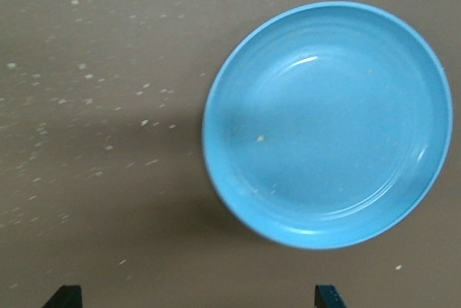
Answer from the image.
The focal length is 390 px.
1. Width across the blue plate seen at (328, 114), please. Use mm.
196 mm
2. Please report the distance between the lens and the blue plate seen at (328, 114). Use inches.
12.7 in
